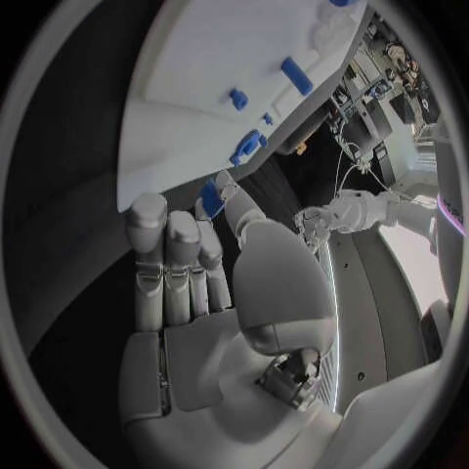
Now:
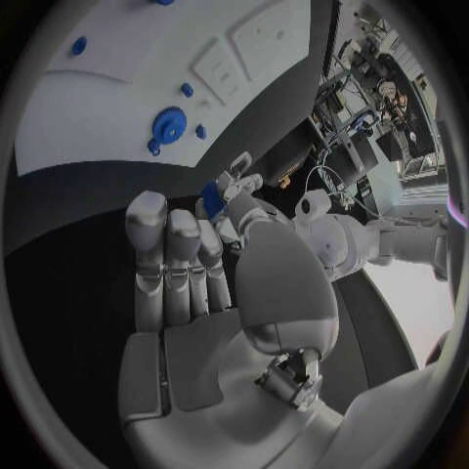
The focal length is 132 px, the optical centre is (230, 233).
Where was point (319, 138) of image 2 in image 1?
[335, 107]
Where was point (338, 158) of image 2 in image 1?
[354, 127]
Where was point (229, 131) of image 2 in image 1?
[274, 130]
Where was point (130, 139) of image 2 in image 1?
[220, 156]
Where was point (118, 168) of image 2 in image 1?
[202, 179]
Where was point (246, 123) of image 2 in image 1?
[287, 121]
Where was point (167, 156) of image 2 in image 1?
hidden
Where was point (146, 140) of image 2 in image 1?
[228, 154]
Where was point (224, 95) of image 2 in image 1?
[283, 113]
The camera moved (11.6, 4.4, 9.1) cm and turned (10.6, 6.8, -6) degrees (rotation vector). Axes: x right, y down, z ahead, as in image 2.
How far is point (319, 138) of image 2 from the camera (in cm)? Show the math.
In image 1: (335, 107)
Lens distortion: too large to triangulate
Depth by eye ≈ 87.3 cm
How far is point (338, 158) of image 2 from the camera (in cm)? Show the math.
In image 1: (354, 127)
Lens distortion: too large to triangulate
Depth by eye ≈ 84.5 cm
